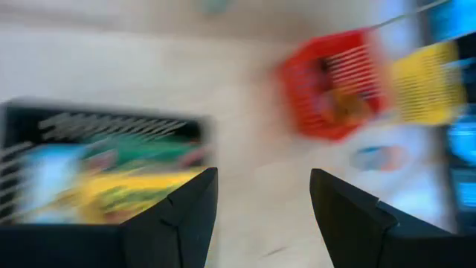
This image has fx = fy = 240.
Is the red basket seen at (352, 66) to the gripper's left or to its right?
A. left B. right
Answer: B. right
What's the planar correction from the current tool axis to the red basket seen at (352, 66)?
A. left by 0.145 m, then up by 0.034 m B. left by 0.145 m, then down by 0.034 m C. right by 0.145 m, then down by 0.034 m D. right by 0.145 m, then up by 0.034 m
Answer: D. right by 0.145 m, then up by 0.034 m
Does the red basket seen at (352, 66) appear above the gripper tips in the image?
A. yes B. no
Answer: A. yes
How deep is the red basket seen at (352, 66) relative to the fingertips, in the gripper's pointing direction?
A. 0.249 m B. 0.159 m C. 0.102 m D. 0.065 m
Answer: A. 0.249 m
